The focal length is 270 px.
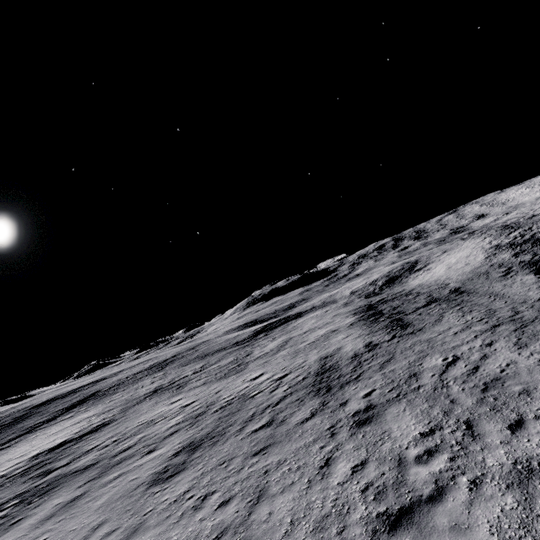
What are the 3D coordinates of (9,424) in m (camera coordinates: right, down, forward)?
(-40.25, 23.94, 41.75)

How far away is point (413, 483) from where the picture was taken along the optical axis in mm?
6309

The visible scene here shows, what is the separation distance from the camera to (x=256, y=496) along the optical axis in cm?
781

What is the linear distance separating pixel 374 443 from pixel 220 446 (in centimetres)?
686

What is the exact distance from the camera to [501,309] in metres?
15.9

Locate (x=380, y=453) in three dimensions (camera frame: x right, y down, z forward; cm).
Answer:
(314, 524, 770)

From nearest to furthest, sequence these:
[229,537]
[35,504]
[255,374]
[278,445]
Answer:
[229,537] < [278,445] < [35,504] < [255,374]

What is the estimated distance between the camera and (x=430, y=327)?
17000mm

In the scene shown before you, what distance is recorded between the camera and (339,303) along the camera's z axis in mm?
45125

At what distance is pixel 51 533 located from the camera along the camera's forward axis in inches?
393

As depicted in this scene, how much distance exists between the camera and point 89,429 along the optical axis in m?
24.3

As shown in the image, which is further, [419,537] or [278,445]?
[278,445]

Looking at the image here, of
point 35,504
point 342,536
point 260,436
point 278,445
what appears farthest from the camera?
point 35,504

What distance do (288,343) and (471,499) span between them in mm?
22596

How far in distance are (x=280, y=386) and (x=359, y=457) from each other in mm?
9136

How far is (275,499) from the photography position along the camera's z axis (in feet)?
24.4

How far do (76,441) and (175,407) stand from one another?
935cm

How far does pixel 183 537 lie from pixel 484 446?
26.7 ft

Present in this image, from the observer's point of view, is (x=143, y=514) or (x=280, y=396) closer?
(x=143, y=514)

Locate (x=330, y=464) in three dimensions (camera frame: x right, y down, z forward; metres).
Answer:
(1.79, 5.78, 8.02)

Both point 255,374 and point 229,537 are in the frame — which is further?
point 255,374

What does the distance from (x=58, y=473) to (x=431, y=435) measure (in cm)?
2081

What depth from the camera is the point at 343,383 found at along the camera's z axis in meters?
13.6
